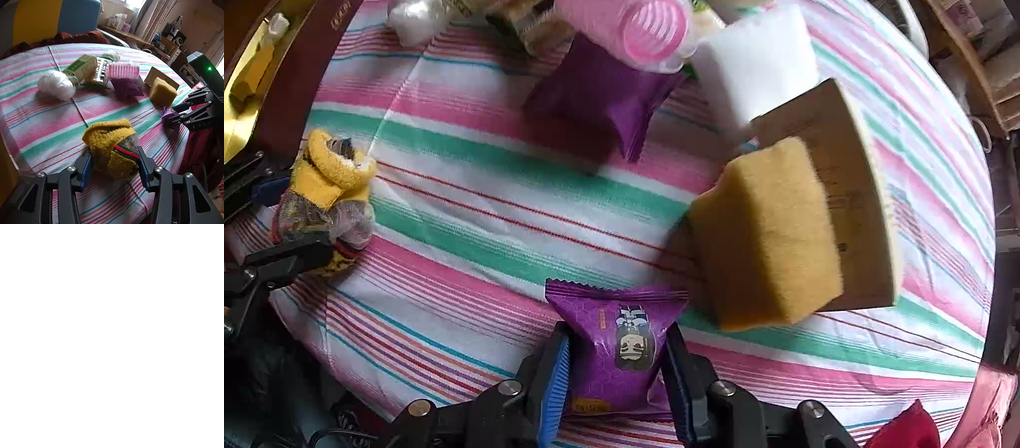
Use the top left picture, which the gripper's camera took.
1. In this picture, how far from the camera is point <155, 93>? Answer in a sentence.
The camera is separated from point <155, 93> by 245 mm.
2. farther from camera: point <110, 183> or the crumpled white plastic bag at <56, 84>? Answer in a sentence.
As for point <110, 183> and the crumpled white plastic bag at <56, 84>, the farther away is the crumpled white plastic bag at <56, 84>.
3. Tell me: point <135, 202> or point <180, 156>, which is nearer the camera? Answer in a sentence.
Between point <135, 202> and point <180, 156>, the one closer to the camera is point <135, 202>.
4. camera to the yellow sock at <108, 138> longer than camera to point <162, 43>?
nope
5. Distance of point <105, 139> from the lens? Answer in a sentence.
Point <105, 139> sits 99 mm from the camera.
